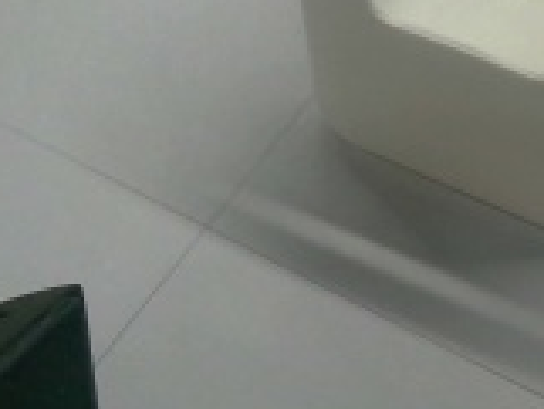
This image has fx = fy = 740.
Question: From this vantage point, how far off is the slot handle at pixel <471, 8> in meters? Digits only.
Answer: 0.222

Question: Is point <522, 190> nearer than 0.33 meters to the camera or not? Reply YES or NO.
Answer: YES

Question: Which is closer: point <180, 32>, point <48, 214>?
Answer: point <48, 214>

Question: Guess how far point <505, 373> is from the lens. Answer in meters. Digits only.
Answer: 0.160

Question: How far away from the viewer does point <407, 400> sit in meters? Digits only.
Answer: 0.159

